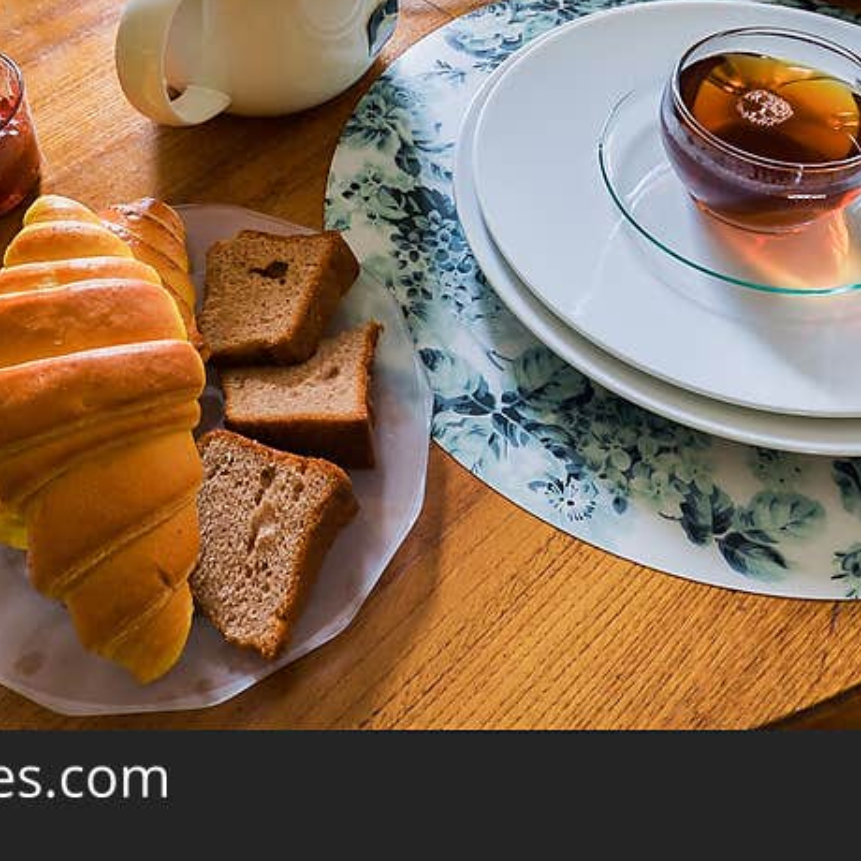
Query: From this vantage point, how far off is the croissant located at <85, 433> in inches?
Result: 20.1 inches
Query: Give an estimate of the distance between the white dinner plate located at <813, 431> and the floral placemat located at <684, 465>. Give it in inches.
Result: 2.0 inches
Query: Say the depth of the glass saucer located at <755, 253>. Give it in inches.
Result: 24.7 inches
